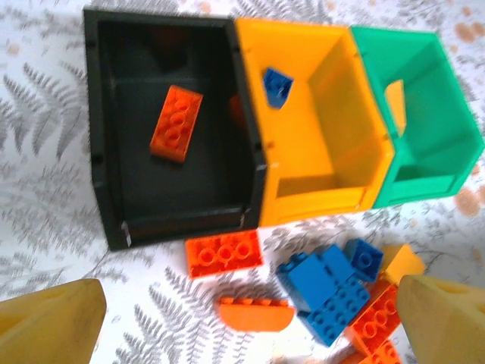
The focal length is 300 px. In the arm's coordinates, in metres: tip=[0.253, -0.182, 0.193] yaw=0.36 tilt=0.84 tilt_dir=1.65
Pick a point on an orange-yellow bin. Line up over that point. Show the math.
Orange-yellow bin: at (329, 151)
Spot straight below the gripper: (188, 290)
Offset right in the picture ~ 0.147 m
Offset up in the picture ~ 0.146 m
Picture right, in the arm's axes = (cos(yaw), sin(yaw)) = (cos(0.36), sin(0.36)) = (0.936, 0.352)
Picture up, in the arm's axes = (-sin(yaw), cos(yaw)) = (-0.352, 0.936)
Move = offset right * picture right + offset up * picture up = 0.147 * (0.936, 0.352) + 0.146 * (-0.352, 0.936) = (0.086, 0.188) m
Goal = tip + move = (0.253, -0.182) + (0.086, 0.188) = (0.339, 0.006) m
Length of the move = sqrt(0.086**2 + 0.188**2) = 0.207 m
Lined up to begin with (within 0.02 m)? 0.207 >= 0.02, so no
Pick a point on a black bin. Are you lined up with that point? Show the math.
Black bin: at (154, 200)
Spot straight below the gripper: (188, 290)
Offset right in the picture ~ -0.035 m
Offset up in the picture ~ 0.077 m
Picture right, in the arm's axes = (cos(yaw), sin(yaw)) = (cos(0.36), sin(0.36)) = (0.936, 0.352)
Picture up, in the arm's axes = (-sin(yaw), cos(yaw)) = (-0.352, 0.936)
Move = offset right * picture right + offset up * picture up = -0.035 * (0.936, 0.352) + 0.077 * (-0.352, 0.936) = (-0.060, 0.060) m
Goal = tip + move = (0.253, -0.182) + (-0.060, 0.060) = (0.193, -0.122) m
Length of the move = sqrt((-0.060)**2 + 0.060**2) = 0.085 m
Lined up (within 0.02 m)? 0.085 >= 0.02, so no
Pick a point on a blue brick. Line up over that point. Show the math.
Blue brick: at (301, 276)
Spot straight below the gripper: (188, 290)
Offset right in the picture ~ 0.092 m
Offset up in the picture ~ 0.011 m
Picture right, in the arm's axes = (cos(yaw), sin(yaw)) = (cos(0.36), sin(0.36)) = (0.936, 0.352)
Picture up, in the arm's axes = (-sin(yaw), cos(yaw)) = (-0.352, 0.936)
Move = offset right * picture right + offset up * picture up = 0.092 * (0.936, 0.352) + 0.011 * (-0.352, 0.936) = (0.082, 0.043) m
Goal = tip + move = (0.253, -0.182) + (0.082, 0.043) = (0.335, -0.139) m
Length of the move = sqrt(0.082**2 + 0.043**2) = 0.093 m
Lined up to begin with (within 0.02 m)? 0.093 >= 0.02, so no
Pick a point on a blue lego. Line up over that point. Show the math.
Blue lego: at (364, 257)
Spot straight below the gripper: (188, 290)
Offset right in the picture ~ 0.166 m
Offset up in the picture ~ 0.029 m
Picture right, in the arm's axes = (cos(yaw), sin(yaw)) = (cos(0.36), sin(0.36)) = (0.936, 0.352)
Picture up, in the arm's axes = (-sin(yaw), cos(yaw)) = (-0.352, 0.936)
Move = offset right * picture right + offset up * picture up = 0.166 * (0.936, 0.352) + 0.029 * (-0.352, 0.936) = (0.145, 0.086) m
Goal = tip + move = (0.253, -0.182) + (0.145, 0.086) = (0.398, -0.096) m
Length of the move = sqrt(0.145**2 + 0.086**2) = 0.169 m
Lined up to begin with (within 0.02 m)? 0.169 >= 0.02, so no
